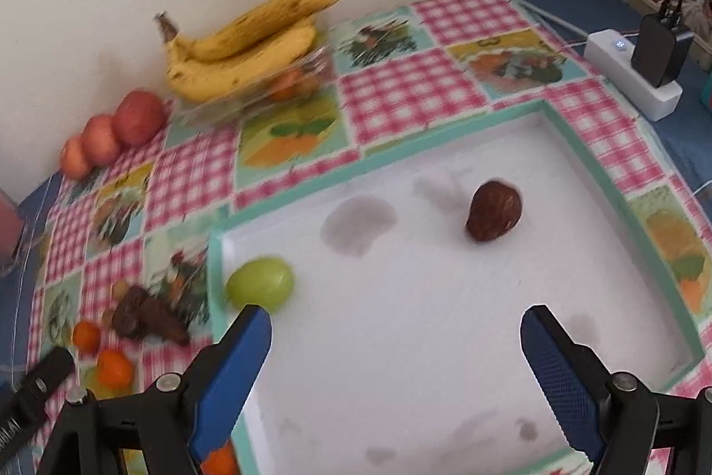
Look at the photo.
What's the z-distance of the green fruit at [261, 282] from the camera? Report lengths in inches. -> 8.5 in
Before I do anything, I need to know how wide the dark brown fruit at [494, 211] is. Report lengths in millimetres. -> 33 mm
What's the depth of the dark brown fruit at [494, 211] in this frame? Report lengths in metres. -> 0.219 m
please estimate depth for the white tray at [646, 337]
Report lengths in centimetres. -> 18.2 cm
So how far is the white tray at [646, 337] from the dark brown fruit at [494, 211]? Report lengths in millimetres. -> 138 mm
